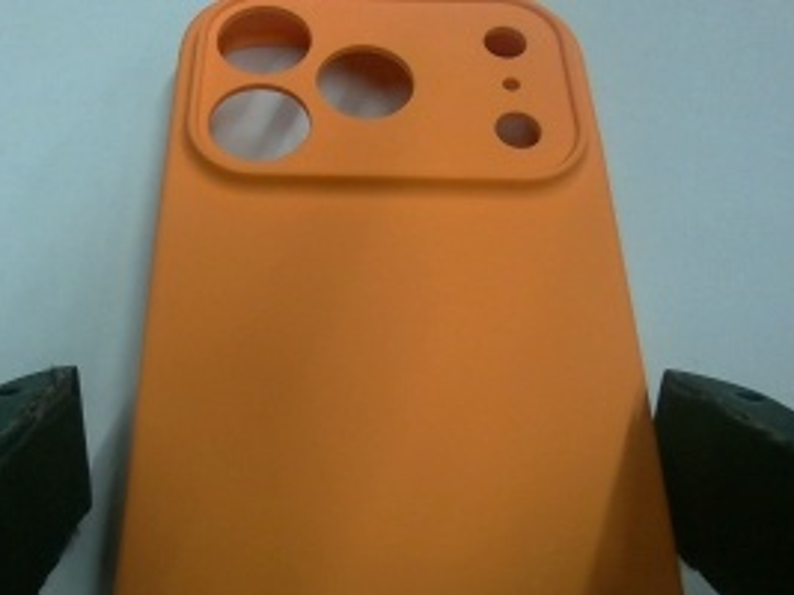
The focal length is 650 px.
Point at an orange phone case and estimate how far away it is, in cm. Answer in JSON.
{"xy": [399, 554], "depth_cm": 7.7}
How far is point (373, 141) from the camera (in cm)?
9.7
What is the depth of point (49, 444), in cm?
7.6
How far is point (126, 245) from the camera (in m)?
0.118
